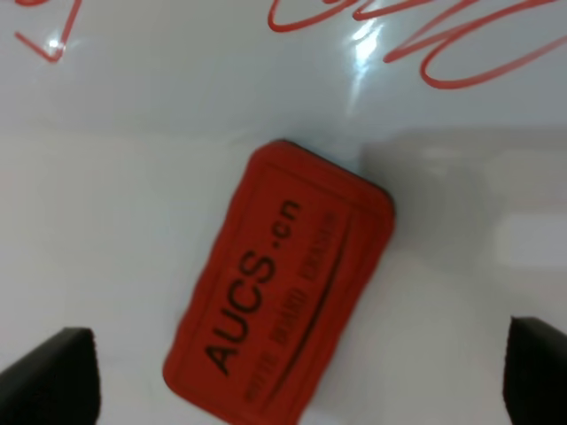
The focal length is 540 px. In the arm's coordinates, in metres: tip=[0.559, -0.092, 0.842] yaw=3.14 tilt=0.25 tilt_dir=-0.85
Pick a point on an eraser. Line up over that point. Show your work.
Eraser: at (306, 232)
Where the gripper would land: (322, 244)
Error right in the image ≈ -0.006 m
Error up in the image ≈ 0.004 m
Image right, in the arm's axes = (cos(yaw), sin(yaw)) = (cos(3.14), sin(3.14)) = (-1.000, 0.002)
Image up, in the arm's axes = (-sin(yaw), cos(yaw)) = (-0.002, -1.000)
Move = error right × image right + error up × image up = -0.006 × (-1.000, 0.002) + 0.004 × (-0.002, -1.000) = (0.006, -0.004) m
New position = tip + move = (0.559, -0.092) + (0.006, -0.004) = (0.565, -0.096) m
Distance to move = √(0.006² + (-0.004)²) = 0.007 m
Lined up before moving (within 0.02 m)? 0.007 < 0.02, so yes
